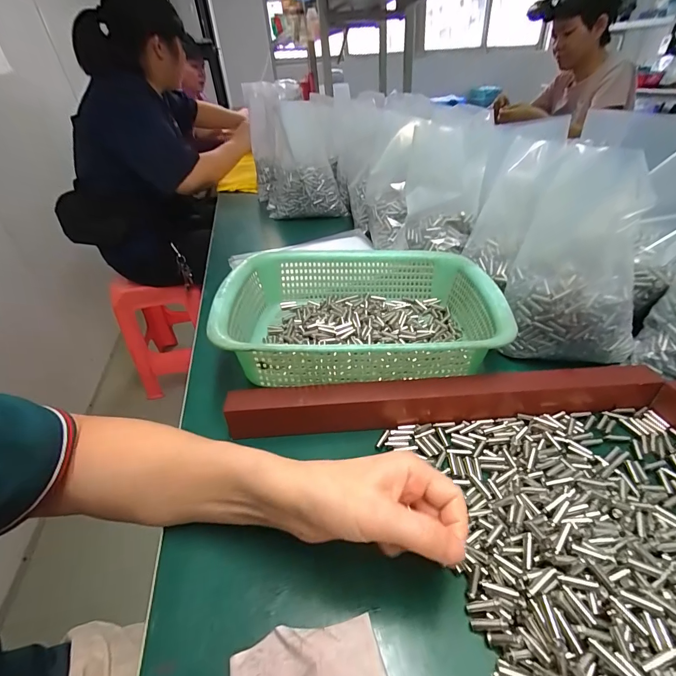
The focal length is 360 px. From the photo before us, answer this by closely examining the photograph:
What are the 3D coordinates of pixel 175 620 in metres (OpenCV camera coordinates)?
(-0.098, 0.173, 0.224)

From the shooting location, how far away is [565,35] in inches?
43.38

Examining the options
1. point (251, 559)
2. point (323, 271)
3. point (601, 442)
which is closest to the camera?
point (251, 559)

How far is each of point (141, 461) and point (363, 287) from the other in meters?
0.338

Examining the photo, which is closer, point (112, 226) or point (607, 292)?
point (607, 292)

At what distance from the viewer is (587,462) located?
285 mm

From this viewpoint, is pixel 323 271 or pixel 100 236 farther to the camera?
pixel 100 236

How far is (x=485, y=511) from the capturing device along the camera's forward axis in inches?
10.02

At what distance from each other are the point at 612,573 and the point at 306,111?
913 mm

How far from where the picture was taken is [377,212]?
0.648m

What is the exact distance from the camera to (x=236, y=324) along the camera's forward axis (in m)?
0.411

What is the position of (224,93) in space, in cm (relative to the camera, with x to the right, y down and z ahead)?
(-60.4, -132.6, 204.4)

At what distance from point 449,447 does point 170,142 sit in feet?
3.418

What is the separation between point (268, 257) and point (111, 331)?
4.418ft

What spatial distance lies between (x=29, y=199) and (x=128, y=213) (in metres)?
0.293

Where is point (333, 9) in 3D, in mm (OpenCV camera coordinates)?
(-9, -1076, 1219)

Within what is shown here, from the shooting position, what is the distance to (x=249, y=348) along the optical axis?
316 mm

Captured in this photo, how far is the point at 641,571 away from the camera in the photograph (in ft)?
0.678

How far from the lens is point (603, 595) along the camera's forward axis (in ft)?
0.647

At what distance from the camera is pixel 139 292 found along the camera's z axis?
1300 millimetres

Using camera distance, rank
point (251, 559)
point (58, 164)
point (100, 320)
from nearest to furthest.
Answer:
point (251, 559), point (58, 164), point (100, 320)

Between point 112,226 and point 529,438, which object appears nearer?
point 529,438

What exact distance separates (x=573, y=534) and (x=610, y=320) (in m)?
0.224
